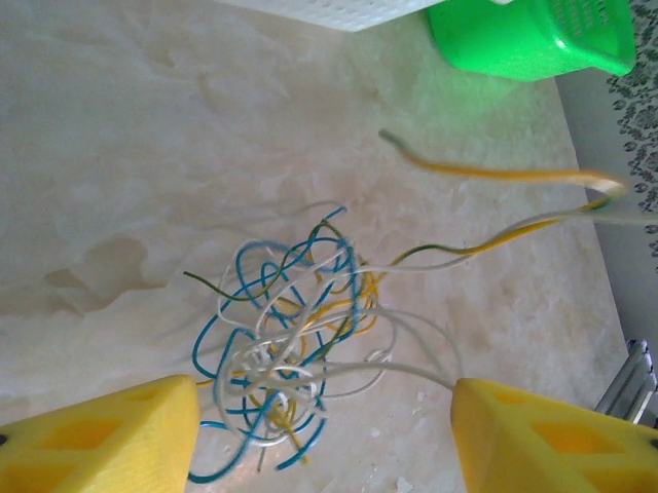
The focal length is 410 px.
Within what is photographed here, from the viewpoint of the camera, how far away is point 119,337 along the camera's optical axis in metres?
0.17

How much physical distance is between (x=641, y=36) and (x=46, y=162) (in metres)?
0.69

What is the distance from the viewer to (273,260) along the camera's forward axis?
22.0 centimetres

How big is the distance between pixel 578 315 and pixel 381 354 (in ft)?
1.07

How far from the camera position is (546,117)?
19.47 inches

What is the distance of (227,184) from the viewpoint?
0.690ft

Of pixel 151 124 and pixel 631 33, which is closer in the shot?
pixel 151 124

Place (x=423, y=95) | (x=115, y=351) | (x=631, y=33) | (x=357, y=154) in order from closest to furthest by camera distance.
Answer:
(x=115, y=351)
(x=357, y=154)
(x=423, y=95)
(x=631, y=33)

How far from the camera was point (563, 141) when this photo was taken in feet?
1.71

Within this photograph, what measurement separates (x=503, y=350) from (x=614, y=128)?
0.42 meters

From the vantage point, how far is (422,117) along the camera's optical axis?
32.8 centimetres

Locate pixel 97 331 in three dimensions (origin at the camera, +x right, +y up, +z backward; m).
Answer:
(-0.091, -0.033, -0.163)

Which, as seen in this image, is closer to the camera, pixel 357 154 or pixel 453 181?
pixel 357 154

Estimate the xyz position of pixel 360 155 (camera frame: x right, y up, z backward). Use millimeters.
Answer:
(26, 64, -276)

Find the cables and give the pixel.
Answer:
[289,329]

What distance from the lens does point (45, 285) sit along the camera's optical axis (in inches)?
6.09

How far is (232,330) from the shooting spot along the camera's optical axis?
19.9cm

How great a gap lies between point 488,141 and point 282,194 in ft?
0.85

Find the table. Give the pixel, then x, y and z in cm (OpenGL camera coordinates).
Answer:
(124,154), at (-8.9, 4.3, -18.1)
